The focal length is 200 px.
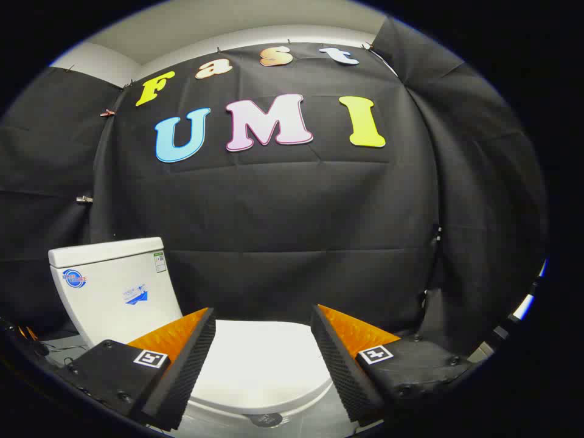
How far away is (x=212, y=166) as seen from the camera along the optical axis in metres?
0.755

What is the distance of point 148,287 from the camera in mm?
433

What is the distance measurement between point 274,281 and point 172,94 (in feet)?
4.243

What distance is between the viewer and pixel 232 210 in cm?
76.2

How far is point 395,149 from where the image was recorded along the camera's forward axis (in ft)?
2.307

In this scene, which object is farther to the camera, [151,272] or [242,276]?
[242,276]

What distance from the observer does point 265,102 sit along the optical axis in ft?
2.394

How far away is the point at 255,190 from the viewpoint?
0.751 m

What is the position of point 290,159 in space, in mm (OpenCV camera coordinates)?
(-1, -268, 736)

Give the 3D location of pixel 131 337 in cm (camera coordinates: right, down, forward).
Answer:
(-40.9, 37.0, 28.3)

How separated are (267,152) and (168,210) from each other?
543 millimetres

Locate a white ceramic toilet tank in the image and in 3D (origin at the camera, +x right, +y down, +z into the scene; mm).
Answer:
(115,286), at (-431, 196, 305)

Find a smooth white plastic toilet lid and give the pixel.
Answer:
(261,365)

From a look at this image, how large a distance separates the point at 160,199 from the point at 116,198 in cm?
38.9

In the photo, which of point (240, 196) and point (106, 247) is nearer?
point (106, 247)

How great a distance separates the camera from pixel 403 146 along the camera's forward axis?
70.0 centimetres

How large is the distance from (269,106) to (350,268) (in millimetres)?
864

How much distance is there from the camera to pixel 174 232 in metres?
0.780

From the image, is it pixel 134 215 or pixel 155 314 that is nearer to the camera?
pixel 155 314
